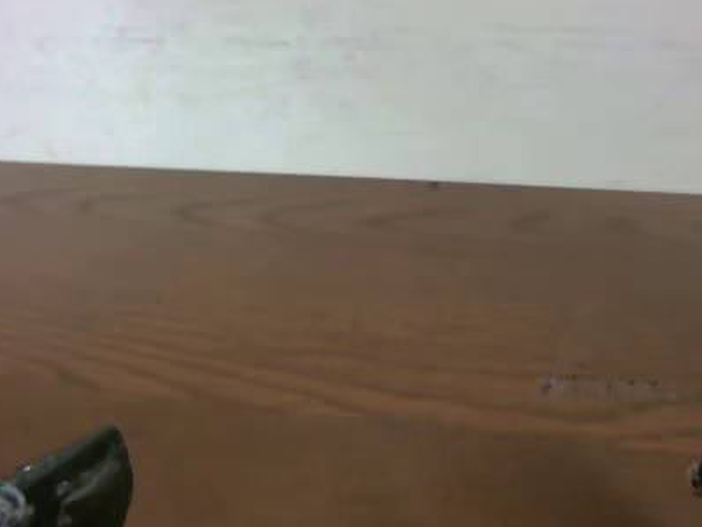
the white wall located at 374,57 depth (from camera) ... 57 cm.
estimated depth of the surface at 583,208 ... 54 cm.
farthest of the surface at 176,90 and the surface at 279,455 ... The surface at 176,90.
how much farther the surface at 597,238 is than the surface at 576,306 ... 8 cm.
